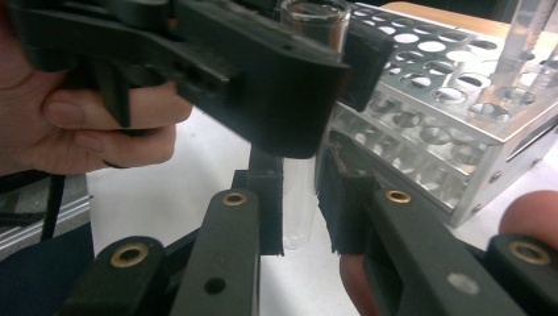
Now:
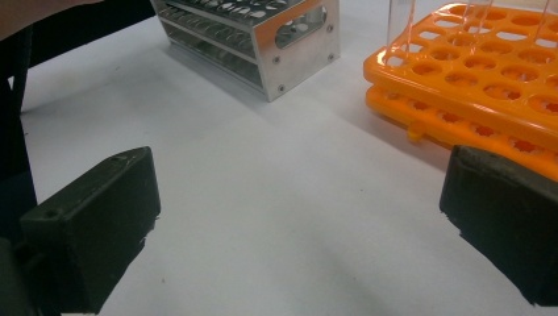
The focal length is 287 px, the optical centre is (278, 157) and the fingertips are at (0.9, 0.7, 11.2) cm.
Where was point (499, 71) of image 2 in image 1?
out of view
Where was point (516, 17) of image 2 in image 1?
out of view
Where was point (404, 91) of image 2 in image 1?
out of view
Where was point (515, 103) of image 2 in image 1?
out of view
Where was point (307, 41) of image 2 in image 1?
[532, 147]
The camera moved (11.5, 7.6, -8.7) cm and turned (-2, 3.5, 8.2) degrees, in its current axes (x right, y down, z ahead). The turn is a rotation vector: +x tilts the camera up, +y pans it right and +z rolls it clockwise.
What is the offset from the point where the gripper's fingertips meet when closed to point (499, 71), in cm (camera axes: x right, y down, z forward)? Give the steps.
In image 1: out of view, so can't triangulate
Depth by eye ≈ 17.3 cm
Right of the camera ≈ 13.5 cm
Down from the camera ≈ -5.2 cm
Offset = (right, down, depth) - fingertips = (13.5, -5.2, 17.3) - (0.9, 0.7, 11.2) = (12.6, -5.9, 6.1) cm
Between the fingers? no
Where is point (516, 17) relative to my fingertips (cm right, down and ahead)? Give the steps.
In image 1: out of view, so can't triangulate
Depth by eye ≈ 21.2 cm
Right of the camera = (x - centre x) * depth / focal length = (516 - 278) * 21.2 / 287 = 17.6 cm
Down from the camera = (y - centre y) * depth / focal length = (17 - 157) * 21.2 / 287 = -10.3 cm
Offset = (right, down, depth) - fingertips = (17.6, -10.3, 21.2) - (0.9, 0.7, 11.2) = (16.7, -11.0, 10.0) cm
Between the fingers? no
